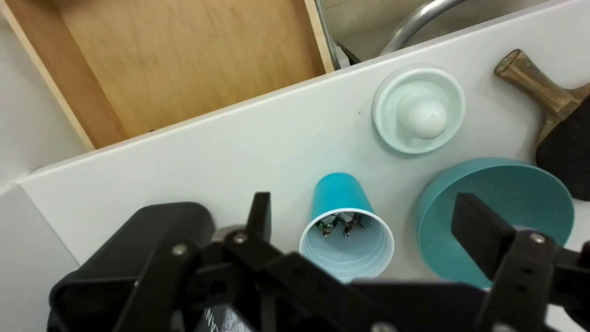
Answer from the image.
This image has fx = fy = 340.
Operator: How far does the pale mint juicer-like dish at <420, 110> lie from the point of view of this shot, in inches?
Robot: approximately 14.5 inches
Operator: Quick one: depth of the wooden handle at <537, 87>, in inches?
Robot: approximately 14.1 inches
Operator: How far are the spot at pixel <524, 208> and the pale mint juicer-like dish at <420, 110> from each other, in inches?
Robot: approximately 7.5 inches
Operator: need distance the light blue cup at <342, 194> to the spot at pixel <431, 187>
[inches]
Robot: approximately 4.8 inches
Operator: Estimate the real-world distance between the wooden handle at <537, 87> and the spot at pixel <2, 129>. [inches]
Robot: approximately 25.9 inches
Operator: What's the camera's distance to the light blue cup at <342, 194>, in inches?
Robot: approximately 14.7 inches
